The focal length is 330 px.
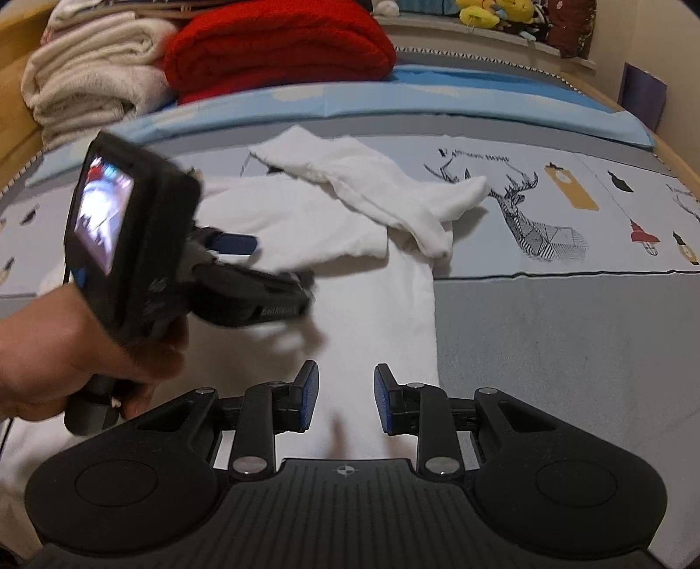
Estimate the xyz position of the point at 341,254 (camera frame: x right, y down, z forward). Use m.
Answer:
(-0.005, -0.036, 0.309)

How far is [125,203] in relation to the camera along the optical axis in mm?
112

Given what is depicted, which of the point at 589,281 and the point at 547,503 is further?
the point at 589,281

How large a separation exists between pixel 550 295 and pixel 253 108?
2.074 feet

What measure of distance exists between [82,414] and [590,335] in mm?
425

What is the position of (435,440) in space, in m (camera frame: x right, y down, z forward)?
(0.019, 0.033, 0.065)

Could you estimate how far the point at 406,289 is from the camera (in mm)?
296

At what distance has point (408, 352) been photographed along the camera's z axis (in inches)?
10.08

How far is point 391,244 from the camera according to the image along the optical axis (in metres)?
0.33

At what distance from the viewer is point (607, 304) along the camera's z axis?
0.28 m

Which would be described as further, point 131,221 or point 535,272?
point 535,272

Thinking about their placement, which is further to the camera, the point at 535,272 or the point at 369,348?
the point at 535,272

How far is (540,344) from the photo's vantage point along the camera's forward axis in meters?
0.25

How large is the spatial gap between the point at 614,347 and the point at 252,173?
504 mm

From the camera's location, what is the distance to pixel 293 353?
0.846 feet

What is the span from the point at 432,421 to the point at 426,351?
0.615 feet

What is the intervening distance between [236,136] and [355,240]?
0.39m

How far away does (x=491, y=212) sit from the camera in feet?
1.21

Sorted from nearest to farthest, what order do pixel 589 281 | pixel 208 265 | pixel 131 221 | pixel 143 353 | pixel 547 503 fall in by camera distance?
pixel 547 503 < pixel 131 221 < pixel 143 353 < pixel 208 265 < pixel 589 281

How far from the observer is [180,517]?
39 millimetres

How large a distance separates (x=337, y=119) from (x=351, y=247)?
0.37 metres

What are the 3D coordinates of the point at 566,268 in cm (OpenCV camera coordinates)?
(24.9, -2.7, 31.1)

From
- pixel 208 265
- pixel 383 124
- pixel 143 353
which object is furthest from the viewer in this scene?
pixel 383 124
